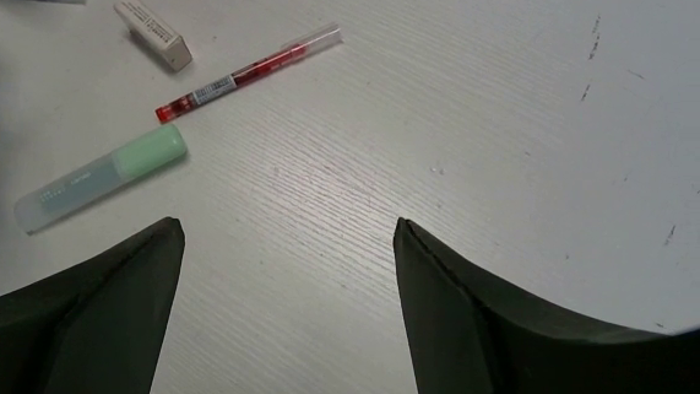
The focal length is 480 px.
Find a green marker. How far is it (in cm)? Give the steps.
Location: (69, 194)
Edges: (17, 220), (180, 137)
Apparent size = sqrt((180 - 17)^2 + (220 - 137)^2) = 183 px
Real size ≈ 12.0 cm
Depth = focal length * real size / apparent size = 480 * 12.0 / 183 = 31.5 cm
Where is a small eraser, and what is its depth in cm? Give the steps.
Location: (142, 22)
Edges: (120, 1), (188, 62)
Apparent size = sqrt((188 - 120)^2 + (62 - 1)^2) = 91 px
Real size ≈ 6.1 cm
Depth = focal length * real size / apparent size = 480 * 6.1 / 91 = 32.2 cm
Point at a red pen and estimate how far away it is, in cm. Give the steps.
Location: (323, 38)
Edges: (157, 115), (340, 31)
Apparent size = sqrt((340 - 157)^2 + (115 - 31)^2) = 201 px
Real size ≈ 14.1 cm
Depth = focal length * real size / apparent size = 480 * 14.1 / 201 = 33.7 cm
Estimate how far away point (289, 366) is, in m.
0.283
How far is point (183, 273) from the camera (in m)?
0.302
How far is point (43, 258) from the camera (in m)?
0.310
